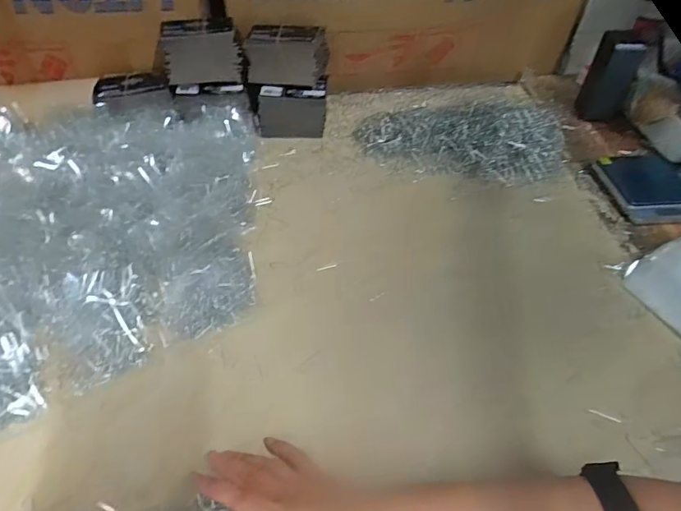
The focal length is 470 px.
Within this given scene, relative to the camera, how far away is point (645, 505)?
0.307 metres

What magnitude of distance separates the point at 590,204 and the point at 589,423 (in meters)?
0.303

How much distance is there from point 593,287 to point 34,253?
608 millimetres

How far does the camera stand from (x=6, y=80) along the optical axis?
71.2 cm

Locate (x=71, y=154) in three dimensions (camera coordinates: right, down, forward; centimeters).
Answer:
(-34.2, -12.9, 59.4)

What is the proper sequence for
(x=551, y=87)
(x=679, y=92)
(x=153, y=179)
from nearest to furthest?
(x=153, y=179)
(x=679, y=92)
(x=551, y=87)

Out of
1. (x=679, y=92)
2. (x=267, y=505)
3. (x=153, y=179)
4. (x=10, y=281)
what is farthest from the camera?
(x=679, y=92)

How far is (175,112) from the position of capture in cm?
65.9

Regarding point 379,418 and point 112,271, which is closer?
point 379,418

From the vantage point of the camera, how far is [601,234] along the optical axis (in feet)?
1.849

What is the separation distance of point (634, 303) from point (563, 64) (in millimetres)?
497

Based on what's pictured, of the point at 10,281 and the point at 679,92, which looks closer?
the point at 10,281

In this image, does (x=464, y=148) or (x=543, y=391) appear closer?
(x=543, y=391)

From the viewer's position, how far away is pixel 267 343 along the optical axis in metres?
0.491

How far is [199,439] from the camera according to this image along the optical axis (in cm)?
42.9

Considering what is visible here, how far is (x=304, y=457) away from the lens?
41.0 centimetres

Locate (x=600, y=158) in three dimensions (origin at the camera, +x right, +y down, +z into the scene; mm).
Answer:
(372, -138, 669)

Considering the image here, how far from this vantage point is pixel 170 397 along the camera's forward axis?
45.3 centimetres

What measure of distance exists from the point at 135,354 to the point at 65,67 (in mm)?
490

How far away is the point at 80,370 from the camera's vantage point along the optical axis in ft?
1.484

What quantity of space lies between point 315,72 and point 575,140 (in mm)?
401

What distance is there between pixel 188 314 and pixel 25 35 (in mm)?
502

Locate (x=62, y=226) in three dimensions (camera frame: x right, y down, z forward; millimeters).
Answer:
(-308, -32, 518)
